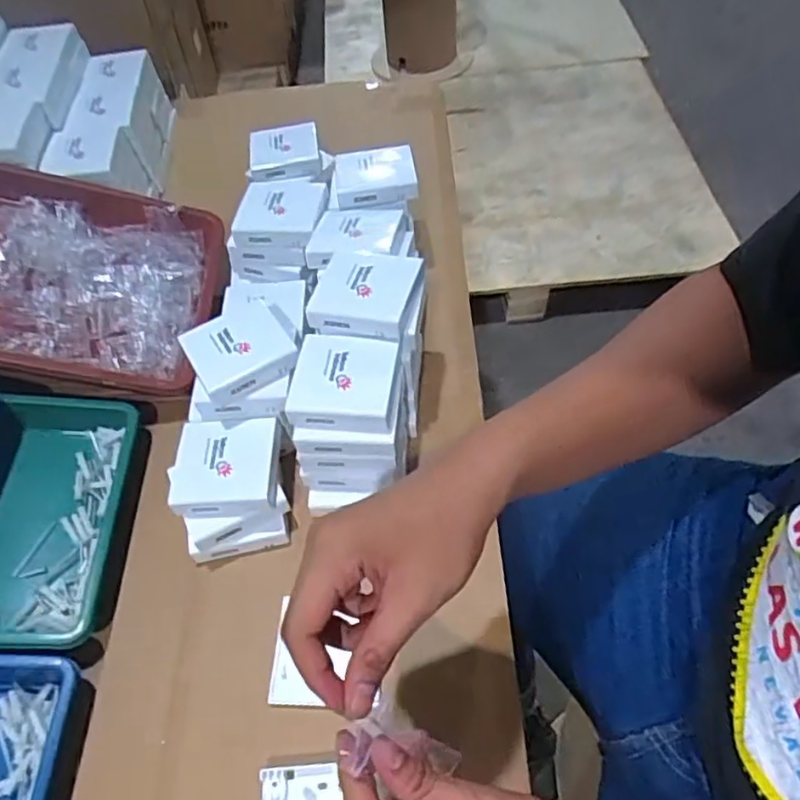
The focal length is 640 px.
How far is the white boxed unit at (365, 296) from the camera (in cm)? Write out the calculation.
Edges: (307, 302), (418, 302)
True span: about 9.8 cm
Span in pixels = 418 - 307 = 111 px
Distance = focal length * true span / span in pixels = 640 * 9.8 / 111 = 56.5 cm
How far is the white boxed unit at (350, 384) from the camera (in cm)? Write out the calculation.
Edges: (290, 384), (400, 384)
True span: about 9.3 cm
Span in pixels = 400 - 290 = 110 px
Distance = focal length * true span / span in pixels = 640 * 9.3 / 110 = 54.1 cm
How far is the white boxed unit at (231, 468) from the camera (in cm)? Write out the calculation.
Edges: (168, 471), (280, 471)
True span: about 9.7 cm
Span in pixels = 280 - 168 = 112 px
Distance = focal length * true span / span in pixels = 640 * 9.7 / 112 = 55.4 cm
